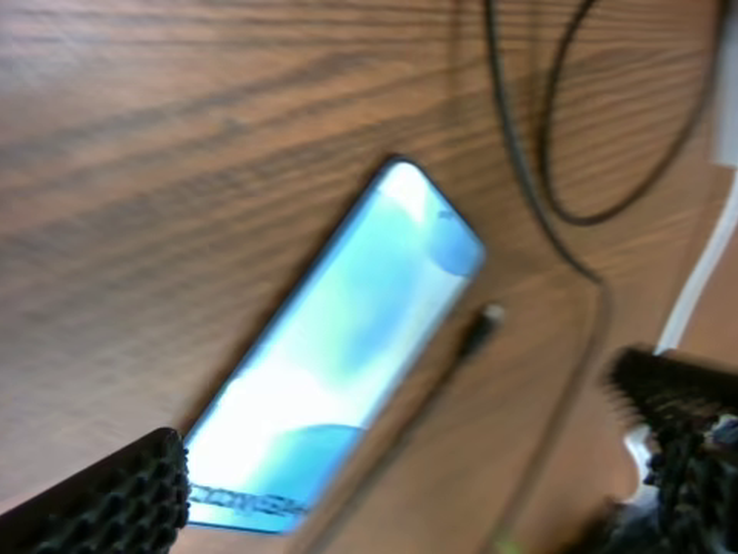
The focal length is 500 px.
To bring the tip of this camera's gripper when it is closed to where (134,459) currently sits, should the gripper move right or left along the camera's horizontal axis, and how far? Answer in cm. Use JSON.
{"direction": "left", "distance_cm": 4.2}

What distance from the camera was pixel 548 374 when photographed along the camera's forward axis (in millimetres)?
338

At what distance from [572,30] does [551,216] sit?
0.303ft

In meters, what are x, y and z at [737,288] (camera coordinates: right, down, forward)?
(0.437, 0.014, 0.556)

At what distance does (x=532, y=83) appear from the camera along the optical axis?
21.9 cm

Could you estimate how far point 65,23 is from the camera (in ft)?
0.396

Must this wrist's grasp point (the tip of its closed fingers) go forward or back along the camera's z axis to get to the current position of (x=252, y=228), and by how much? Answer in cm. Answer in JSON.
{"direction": "forward", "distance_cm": 7.3}

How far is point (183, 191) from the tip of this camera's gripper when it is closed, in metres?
0.101

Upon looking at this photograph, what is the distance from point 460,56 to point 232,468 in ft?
0.590

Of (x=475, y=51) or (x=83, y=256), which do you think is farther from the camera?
(x=475, y=51)

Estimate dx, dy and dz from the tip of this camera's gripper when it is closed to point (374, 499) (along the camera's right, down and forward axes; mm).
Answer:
(-3, 86, 175)

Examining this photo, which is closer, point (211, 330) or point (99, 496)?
point (99, 496)

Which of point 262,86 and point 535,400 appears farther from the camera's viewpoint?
point 535,400

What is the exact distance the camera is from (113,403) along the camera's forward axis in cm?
16.3

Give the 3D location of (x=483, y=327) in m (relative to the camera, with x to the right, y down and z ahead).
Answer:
(0.062, 0.027, 0.264)

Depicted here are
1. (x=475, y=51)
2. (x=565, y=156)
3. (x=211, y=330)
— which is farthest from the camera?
(x=565, y=156)

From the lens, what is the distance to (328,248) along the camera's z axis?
188mm

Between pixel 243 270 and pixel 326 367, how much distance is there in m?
0.055

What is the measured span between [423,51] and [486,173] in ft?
0.215

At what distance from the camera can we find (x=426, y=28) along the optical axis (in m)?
0.177

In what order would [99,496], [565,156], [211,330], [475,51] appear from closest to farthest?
[99,496], [211,330], [475,51], [565,156]

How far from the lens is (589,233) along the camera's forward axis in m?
0.299

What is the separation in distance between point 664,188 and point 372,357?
0.858 ft

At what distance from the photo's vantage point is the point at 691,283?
44.7 cm

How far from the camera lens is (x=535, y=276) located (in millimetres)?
281

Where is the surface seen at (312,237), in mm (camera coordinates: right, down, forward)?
(-20, -14, 183)

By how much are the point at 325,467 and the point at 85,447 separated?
0.102 metres
